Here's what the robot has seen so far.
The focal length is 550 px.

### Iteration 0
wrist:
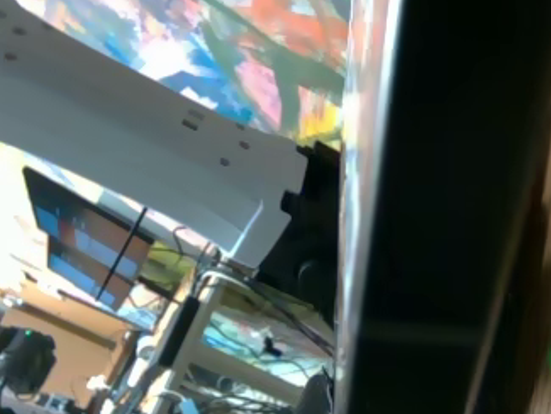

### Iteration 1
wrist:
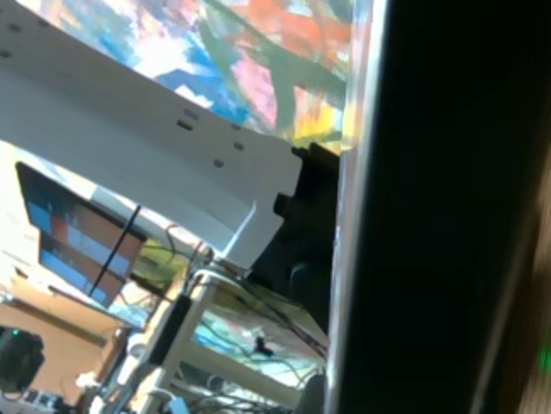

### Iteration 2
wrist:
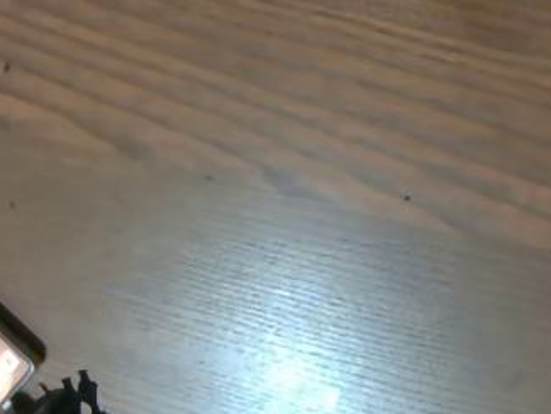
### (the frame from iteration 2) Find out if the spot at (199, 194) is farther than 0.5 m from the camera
no

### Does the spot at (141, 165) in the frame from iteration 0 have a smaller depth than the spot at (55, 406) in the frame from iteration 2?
no

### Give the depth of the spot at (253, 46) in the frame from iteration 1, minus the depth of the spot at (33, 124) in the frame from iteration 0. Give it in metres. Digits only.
0.768

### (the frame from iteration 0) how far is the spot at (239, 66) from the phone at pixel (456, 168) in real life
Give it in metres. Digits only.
1.116

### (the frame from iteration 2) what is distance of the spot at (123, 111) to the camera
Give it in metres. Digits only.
0.300

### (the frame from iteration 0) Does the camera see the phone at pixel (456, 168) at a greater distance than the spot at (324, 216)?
no

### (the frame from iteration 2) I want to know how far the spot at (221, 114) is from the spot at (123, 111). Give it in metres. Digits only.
0.054

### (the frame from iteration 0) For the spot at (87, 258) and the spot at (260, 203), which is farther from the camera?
spot at (87, 258)

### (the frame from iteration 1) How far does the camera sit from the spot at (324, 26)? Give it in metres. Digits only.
0.936

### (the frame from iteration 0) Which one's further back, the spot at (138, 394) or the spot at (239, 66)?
spot at (138, 394)

